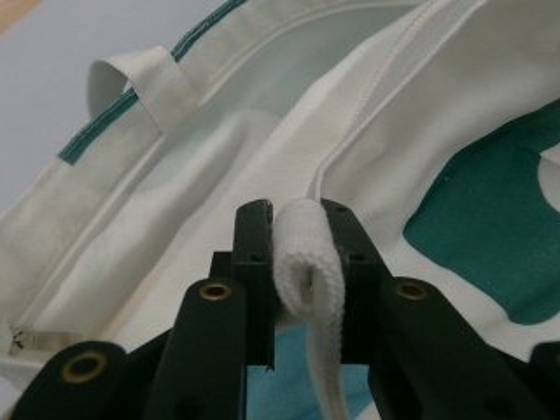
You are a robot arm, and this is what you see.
Input: Which of the bag located at (494, 202) or the folded white strap located at (305, 249) is the shorter distance from the camera?
Output: folded white strap
Input: By what amount is the surface at (501, 195) deeper than the surface at (469, 328)? (in inches) Number only.
Output: 7
Input: Need depth of the surface at (469, 205) from the camera. (in inches) Number only.
Output: 9
